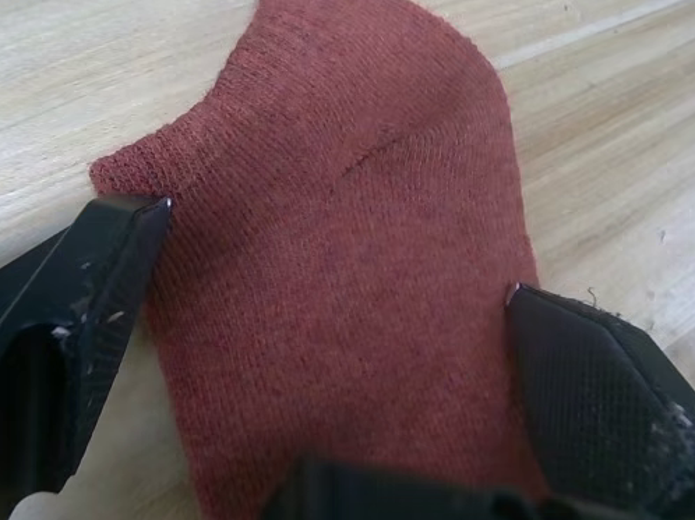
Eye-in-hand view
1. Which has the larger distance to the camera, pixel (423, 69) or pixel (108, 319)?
pixel (423, 69)
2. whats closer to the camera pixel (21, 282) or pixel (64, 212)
pixel (21, 282)
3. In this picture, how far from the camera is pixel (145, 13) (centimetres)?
11.2
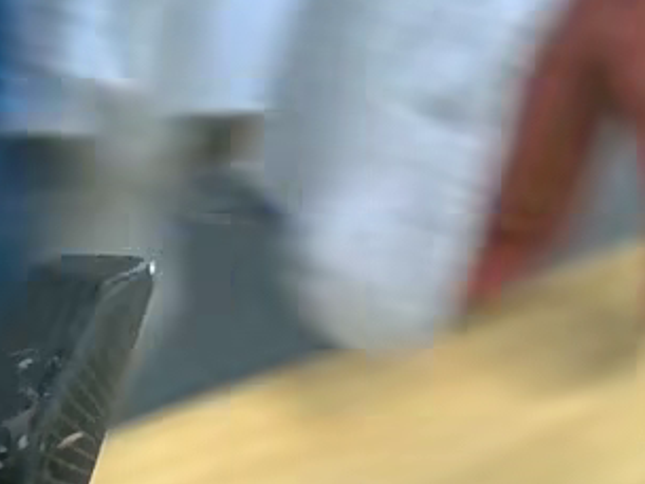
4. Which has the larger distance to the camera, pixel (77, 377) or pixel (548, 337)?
pixel (548, 337)
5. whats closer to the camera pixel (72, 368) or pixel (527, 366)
pixel (72, 368)
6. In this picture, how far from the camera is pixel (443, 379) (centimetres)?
30.1
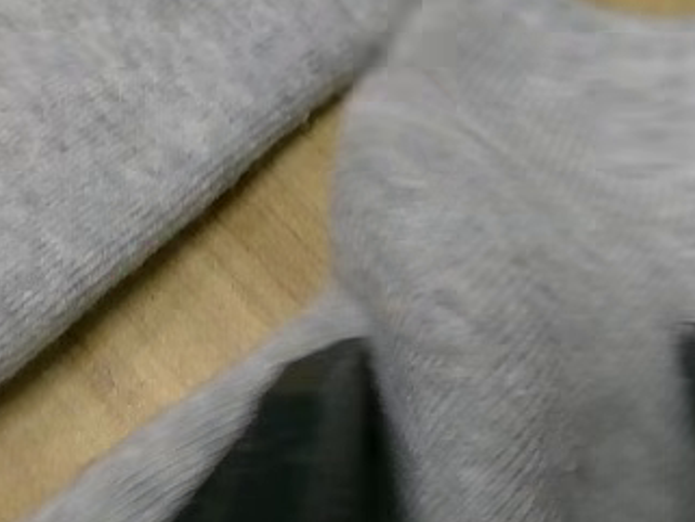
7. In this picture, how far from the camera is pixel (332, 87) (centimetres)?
12.6
